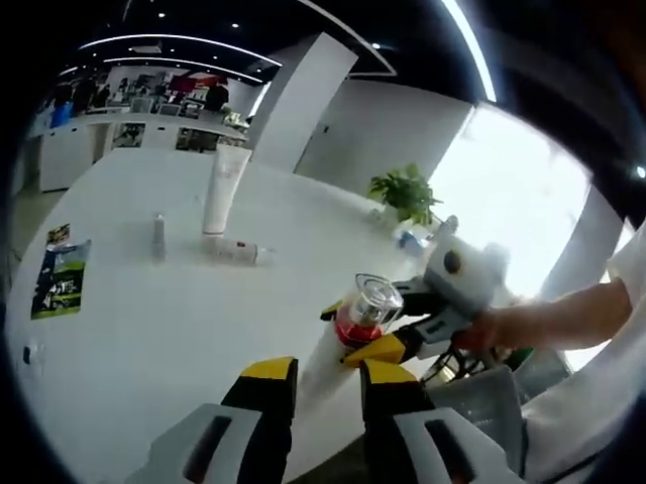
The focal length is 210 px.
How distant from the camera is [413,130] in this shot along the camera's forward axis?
84.44 inches

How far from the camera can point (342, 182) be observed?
290.6 centimetres

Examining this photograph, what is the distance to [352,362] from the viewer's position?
0.151 metres

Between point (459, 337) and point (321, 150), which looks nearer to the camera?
point (459, 337)

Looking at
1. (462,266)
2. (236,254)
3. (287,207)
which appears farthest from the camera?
(287,207)

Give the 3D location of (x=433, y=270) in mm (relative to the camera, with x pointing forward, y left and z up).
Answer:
(216, -112, -8)

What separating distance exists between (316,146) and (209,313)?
353.8 centimetres

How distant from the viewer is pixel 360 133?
261.9 cm

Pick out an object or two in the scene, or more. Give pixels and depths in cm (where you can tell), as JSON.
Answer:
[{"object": "tall tube", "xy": [222, 190], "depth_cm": 29.6}, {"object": "white worktop", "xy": [151, 333]}, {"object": "small bottle", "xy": [242, 252], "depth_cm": 35.6}]

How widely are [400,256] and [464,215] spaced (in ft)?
5.381

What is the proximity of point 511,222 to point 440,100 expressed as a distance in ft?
5.651

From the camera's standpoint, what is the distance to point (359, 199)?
144.2cm

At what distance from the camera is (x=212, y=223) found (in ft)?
1.061

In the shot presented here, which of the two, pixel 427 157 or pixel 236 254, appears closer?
pixel 236 254

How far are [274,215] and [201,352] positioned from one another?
1.494ft

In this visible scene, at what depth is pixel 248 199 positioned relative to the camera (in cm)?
60.0

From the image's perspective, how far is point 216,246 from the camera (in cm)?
33.6

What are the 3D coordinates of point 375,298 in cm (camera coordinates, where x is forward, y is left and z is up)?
(15.9, -3.4, -2.7)
